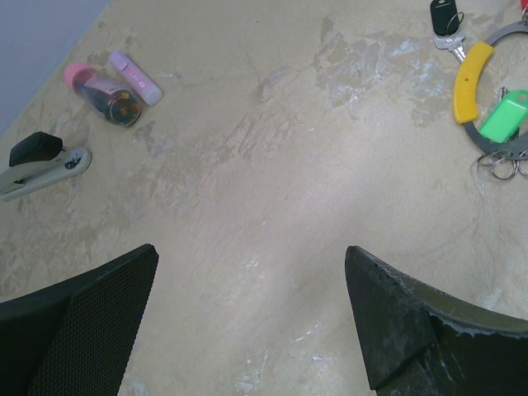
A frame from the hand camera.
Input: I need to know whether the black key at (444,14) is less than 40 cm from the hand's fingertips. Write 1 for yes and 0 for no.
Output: 1
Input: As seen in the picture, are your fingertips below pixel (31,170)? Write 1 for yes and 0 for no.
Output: 1
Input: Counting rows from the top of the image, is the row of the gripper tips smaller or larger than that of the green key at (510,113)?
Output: larger
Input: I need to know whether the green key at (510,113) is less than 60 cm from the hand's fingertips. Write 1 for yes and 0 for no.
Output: 1
